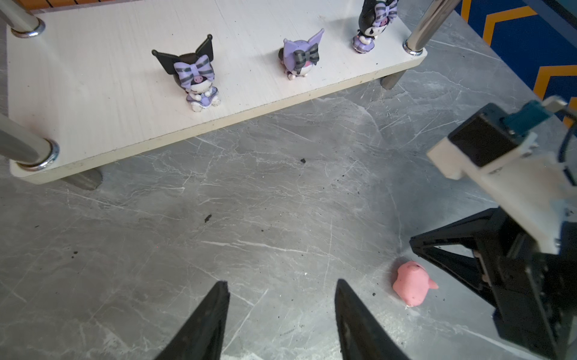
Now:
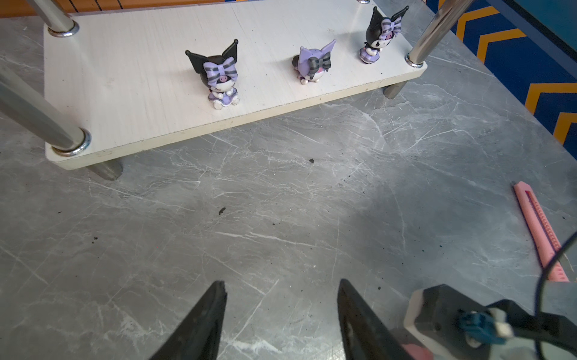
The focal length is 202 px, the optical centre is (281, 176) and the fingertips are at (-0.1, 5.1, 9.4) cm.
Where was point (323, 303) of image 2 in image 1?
[314, 312]
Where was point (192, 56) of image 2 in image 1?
[161, 56]
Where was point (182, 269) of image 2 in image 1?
[166, 281]
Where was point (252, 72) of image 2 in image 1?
[234, 68]
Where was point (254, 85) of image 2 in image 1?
[237, 82]
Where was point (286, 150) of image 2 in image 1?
[275, 150]
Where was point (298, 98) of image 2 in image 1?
[285, 95]
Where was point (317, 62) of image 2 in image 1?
[303, 55]
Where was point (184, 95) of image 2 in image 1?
[161, 97]
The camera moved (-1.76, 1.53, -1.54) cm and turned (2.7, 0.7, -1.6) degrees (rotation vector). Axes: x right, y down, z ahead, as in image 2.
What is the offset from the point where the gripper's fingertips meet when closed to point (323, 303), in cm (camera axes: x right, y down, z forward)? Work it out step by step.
Same point in image 1: (314, 312)
Lens distortion: small
With the camera's turn undone = (314, 312) rotated by (-2.7, -0.7, 1.6) degrees = (308, 327)
Parallax in y = 327 - 303 = 24 px
Pixels from centre = 327 - 176 = 151 px
Depth = (focal length * move down - pixels from centre * move ahead) / parallax = (202 * 1.53 - 151 * (-1.54)) / 24 = (309.06 - (-232.54)) / 24 = 541.6 / 24 = 22.6 cm
Right of the camera ≈ 4.7 cm
Down from the camera ≈ 13.3 cm
Offset = (right, down, depth) - fingertips = (4.7, 13.3, 22.6) - (-0.1, 5.1, 9.4) = (4.8, 8.2, 13.2) cm
If I closed now, would that point be between the fingertips? no
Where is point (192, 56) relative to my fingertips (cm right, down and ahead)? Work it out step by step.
Same point in image 1: (161, 56)
Lens distortion: small
With the camera's turn undone = (161, 56) rotated by (-2.7, -0.7, 1.6) degrees = (164, 65)
Parallax in x = 164 - 192 = -28 px
Pixels from centre = 164 - 281 = -117 px
Depth = (focal length * move right - pixels from centre * move ahead) / parallax = (202 * (-1.76) - (-117) * (-1.54)) / (-28) = (-355.52 - 180.18) / (-28) = -535.7 / (-28) = 19.1 cm
Right of the camera ≈ -8.4 cm
Down from the camera ≈ -10.6 cm
Offset = (right, down, depth) - fingertips = (-8.4, -10.6, 19.1) - (-0.1, 5.1, 9.4) = (-8.3, -15.7, 9.7) cm
If I closed now, would that point be between the fingertips? no
